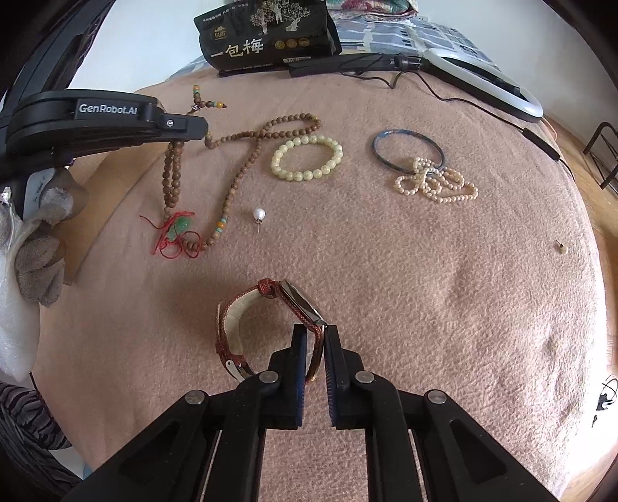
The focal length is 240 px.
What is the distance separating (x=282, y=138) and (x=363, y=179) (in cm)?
9.7

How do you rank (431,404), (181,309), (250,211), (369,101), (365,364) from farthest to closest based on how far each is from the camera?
(369,101) → (250,211) → (181,309) → (365,364) → (431,404)

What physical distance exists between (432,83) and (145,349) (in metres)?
0.469

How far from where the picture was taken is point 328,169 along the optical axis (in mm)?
181

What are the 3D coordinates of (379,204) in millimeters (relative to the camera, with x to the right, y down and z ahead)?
(50, -46, 166)

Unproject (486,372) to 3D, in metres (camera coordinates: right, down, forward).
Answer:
(0.115, 0.068, 0.113)

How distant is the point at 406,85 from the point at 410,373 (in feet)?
1.134

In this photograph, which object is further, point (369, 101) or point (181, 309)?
point (369, 101)

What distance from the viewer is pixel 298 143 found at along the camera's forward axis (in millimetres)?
200

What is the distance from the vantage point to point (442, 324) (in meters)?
0.130

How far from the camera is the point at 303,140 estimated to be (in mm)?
198

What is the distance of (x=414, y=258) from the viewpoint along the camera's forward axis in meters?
0.148

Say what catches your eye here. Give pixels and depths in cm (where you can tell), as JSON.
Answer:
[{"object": "reddish-brown woven-band wristwatch", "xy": [267, 321]}, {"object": "single white pearl stud earring", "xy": [258, 214], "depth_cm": 17.0}, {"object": "thin dark metal bangle", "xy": [408, 149]}, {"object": "pale yellow-green round-bead bracelet", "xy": [307, 162]}]

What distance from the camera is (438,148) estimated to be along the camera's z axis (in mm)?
182

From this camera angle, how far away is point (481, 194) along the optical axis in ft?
0.526

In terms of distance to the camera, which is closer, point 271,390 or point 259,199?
point 271,390

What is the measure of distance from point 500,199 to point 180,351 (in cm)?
28.9

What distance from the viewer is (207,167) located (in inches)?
8.24
